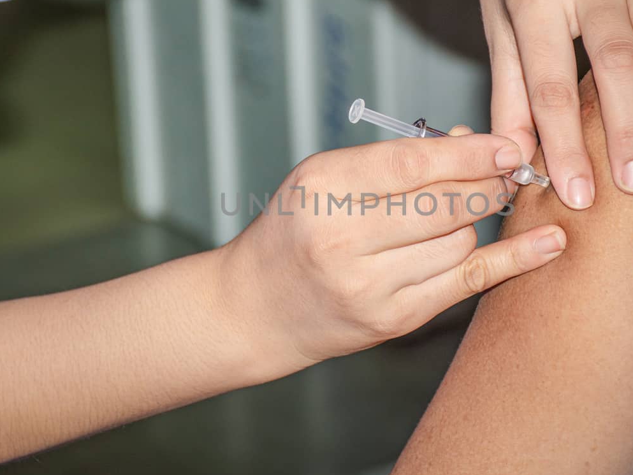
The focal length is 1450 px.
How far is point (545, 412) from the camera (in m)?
0.42
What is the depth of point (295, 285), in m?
0.42
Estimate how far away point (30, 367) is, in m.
0.43
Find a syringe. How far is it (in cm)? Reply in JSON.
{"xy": [431, 132], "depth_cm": 45.6}
